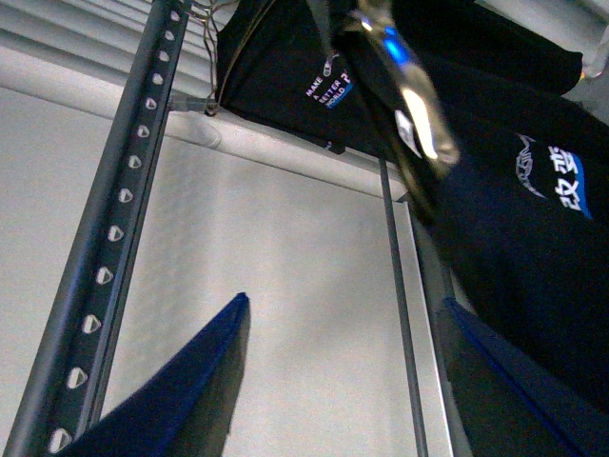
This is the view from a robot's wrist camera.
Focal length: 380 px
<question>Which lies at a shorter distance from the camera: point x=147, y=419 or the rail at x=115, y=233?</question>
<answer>point x=147, y=419</answer>
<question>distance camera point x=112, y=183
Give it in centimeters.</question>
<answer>47.3 centimeters</answer>
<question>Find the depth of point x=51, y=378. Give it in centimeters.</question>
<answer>34.0 centimeters</answer>
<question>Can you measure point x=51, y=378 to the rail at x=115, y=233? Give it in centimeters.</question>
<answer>17.4 centimeters</answer>
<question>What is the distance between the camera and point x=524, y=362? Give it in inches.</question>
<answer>3.0 inches</answer>
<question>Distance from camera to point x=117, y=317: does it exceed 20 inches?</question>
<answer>no</answer>
